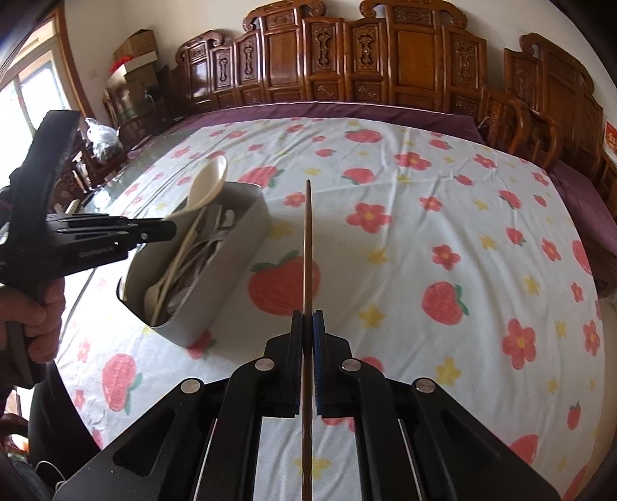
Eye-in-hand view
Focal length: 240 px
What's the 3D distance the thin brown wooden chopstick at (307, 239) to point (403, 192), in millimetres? around 234 millimetres
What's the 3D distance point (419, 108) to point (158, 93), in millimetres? around 1727 millimetres
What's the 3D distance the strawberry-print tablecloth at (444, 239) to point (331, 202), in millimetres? around 158 millimetres
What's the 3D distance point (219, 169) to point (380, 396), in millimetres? around 232 millimetres
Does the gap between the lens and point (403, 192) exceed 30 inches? nope
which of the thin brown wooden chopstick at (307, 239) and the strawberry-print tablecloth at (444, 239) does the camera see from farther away the strawberry-print tablecloth
